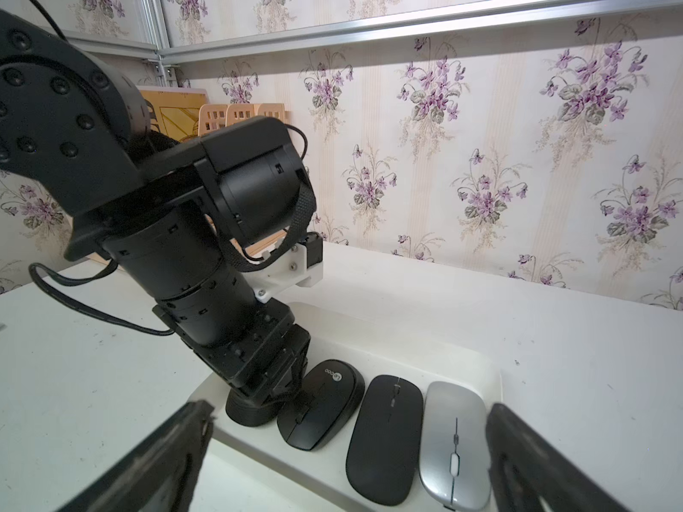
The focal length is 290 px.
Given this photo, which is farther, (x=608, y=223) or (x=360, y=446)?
(x=608, y=223)

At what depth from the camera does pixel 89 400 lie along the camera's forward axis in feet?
1.023

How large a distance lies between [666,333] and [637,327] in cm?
3.0

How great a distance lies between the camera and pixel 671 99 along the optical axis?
40.2 centimetres

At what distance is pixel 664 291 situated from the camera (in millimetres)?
478

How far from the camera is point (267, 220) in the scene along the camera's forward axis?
0.191m

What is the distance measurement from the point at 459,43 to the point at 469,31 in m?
0.020

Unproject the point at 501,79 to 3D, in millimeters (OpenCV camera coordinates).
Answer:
(262, -271, 474)

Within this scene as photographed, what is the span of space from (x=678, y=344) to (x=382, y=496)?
44.5 cm

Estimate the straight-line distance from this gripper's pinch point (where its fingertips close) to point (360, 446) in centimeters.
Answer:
19.0

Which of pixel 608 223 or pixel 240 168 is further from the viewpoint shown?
pixel 608 223

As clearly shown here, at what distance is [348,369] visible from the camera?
1.027 feet

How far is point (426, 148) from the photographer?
56.4 cm

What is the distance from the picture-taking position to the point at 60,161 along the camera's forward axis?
0.131 m

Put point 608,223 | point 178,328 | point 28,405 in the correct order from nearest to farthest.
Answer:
point 178,328, point 28,405, point 608,223

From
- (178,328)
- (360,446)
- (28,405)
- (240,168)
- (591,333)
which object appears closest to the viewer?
(240,168)

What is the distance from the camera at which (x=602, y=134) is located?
0.446m

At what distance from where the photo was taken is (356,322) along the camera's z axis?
37.3cm

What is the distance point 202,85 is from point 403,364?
0.789 metres

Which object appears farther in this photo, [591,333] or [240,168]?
[591,333]

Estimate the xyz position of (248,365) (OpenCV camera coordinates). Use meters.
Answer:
(-0.071, 0.078, 0.217)

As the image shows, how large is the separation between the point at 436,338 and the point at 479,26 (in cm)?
43.6

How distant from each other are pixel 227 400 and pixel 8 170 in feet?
0.782

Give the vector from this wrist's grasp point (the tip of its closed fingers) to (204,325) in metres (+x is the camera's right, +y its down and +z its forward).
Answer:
(-0.099, -0.003, 0.112)

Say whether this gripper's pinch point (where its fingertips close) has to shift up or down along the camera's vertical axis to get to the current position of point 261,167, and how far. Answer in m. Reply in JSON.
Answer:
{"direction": "up", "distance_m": 0.103}

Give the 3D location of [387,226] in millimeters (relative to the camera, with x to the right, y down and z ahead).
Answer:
(105, -63, 658)

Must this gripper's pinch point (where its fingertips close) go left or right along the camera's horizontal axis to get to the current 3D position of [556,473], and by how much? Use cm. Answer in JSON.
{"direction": "right", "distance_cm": 4.9}
